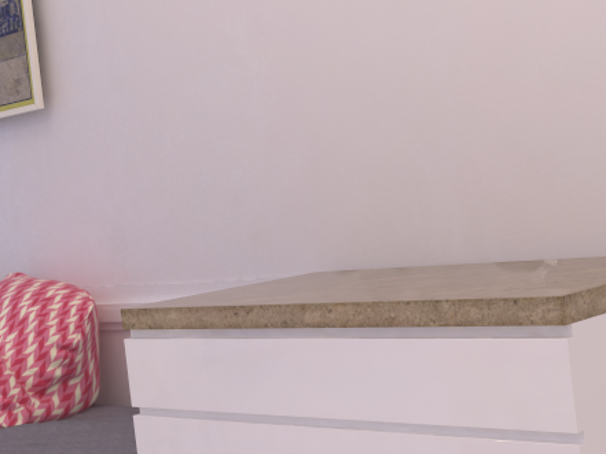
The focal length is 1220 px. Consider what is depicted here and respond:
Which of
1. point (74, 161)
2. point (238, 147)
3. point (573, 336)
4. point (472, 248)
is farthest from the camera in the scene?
point (74, 161)

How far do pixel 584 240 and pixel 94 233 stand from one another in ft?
5.31

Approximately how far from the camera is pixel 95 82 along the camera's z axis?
3622mm

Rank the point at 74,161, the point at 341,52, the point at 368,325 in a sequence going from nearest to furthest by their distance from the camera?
the point at 368,325 → the point at 341,52 → the point at 74,161

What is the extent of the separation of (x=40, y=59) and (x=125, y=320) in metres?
1.49

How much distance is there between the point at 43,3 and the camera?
3748mm

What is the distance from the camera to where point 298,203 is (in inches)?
124

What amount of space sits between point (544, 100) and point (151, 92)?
4.08ft

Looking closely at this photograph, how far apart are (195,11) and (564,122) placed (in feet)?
3.74

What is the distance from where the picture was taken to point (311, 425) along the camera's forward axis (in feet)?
7.47

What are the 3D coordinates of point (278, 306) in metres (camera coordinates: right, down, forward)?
(-0.05, 0.15, 2.28)

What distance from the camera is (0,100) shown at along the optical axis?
3.84 metres

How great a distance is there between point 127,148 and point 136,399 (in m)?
1.17

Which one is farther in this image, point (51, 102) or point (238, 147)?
point (51, 102)

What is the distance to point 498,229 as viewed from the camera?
9.11 feet

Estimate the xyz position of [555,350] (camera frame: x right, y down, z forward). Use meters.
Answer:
(0.38, 0.19, 1.92)

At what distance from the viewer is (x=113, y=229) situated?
3.63 m

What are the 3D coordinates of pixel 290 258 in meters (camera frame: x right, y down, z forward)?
(-0.03, 0.08, 3.18)

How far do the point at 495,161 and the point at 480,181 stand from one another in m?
0.06

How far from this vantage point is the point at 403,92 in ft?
9.53

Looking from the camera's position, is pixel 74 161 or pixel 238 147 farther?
pixel 74 161

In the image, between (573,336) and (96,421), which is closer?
(573,336)

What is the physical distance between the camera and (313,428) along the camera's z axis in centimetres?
225
